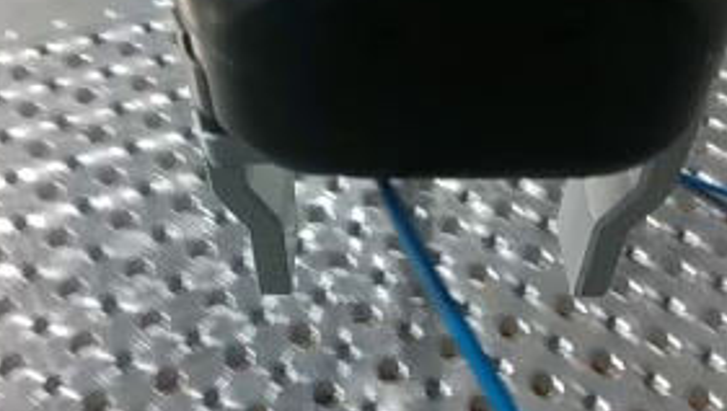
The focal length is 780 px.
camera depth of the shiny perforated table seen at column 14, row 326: 235 mm
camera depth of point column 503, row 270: 249 mm
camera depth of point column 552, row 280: 247 mm
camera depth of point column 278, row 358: 229 mm
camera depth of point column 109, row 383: 224 mm
